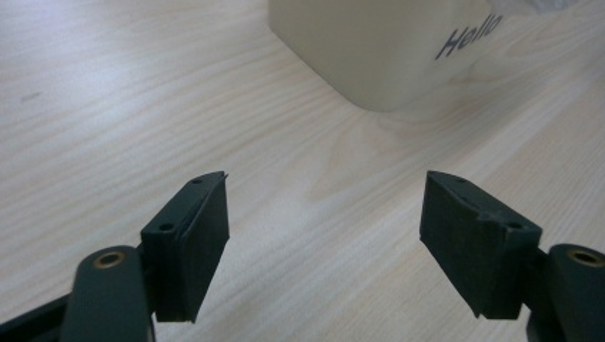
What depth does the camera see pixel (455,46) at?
7.8 in
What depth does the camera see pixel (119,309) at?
2.0 in
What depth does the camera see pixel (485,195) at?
3.2 in
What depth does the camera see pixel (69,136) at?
6.8 in
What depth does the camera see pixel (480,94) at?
9.6 in
